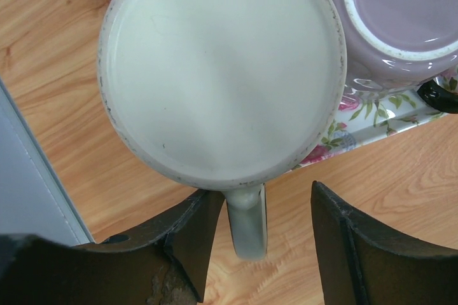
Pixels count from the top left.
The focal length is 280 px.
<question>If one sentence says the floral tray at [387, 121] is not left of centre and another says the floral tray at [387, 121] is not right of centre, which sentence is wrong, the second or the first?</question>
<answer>The second.</answer>
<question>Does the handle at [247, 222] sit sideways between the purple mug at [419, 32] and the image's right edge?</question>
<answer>No.</answer>
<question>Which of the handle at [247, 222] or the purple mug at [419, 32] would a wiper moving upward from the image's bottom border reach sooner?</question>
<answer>The handle.</answer>
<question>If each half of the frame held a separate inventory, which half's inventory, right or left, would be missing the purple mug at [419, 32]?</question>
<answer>Left.</answer>
